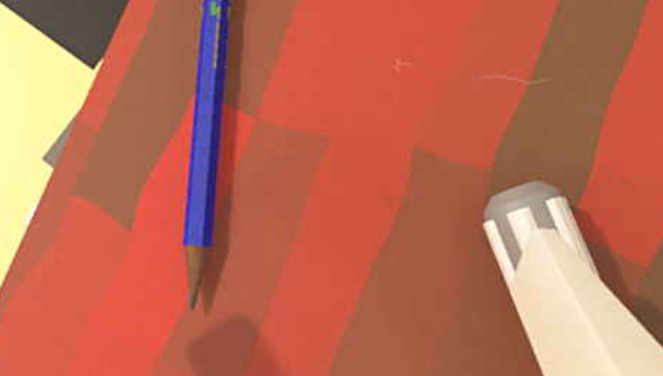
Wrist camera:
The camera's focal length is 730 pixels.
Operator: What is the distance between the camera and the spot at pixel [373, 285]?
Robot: around 6.9 in
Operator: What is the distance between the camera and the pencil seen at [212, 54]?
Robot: around 7.0 in
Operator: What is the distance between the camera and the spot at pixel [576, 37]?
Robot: around 7.2 in
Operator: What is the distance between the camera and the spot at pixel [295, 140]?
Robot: around 7.2 in
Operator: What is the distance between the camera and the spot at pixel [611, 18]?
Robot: around 7.3 in
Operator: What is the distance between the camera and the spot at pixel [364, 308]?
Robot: around 6.9 in
